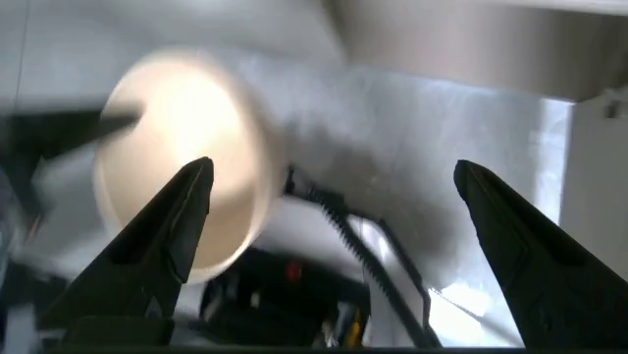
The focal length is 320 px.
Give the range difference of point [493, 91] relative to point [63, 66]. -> 10.1 cm
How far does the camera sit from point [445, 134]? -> 67.5 cm
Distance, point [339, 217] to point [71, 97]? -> 51.1 cm
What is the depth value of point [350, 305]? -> 56.5 cm
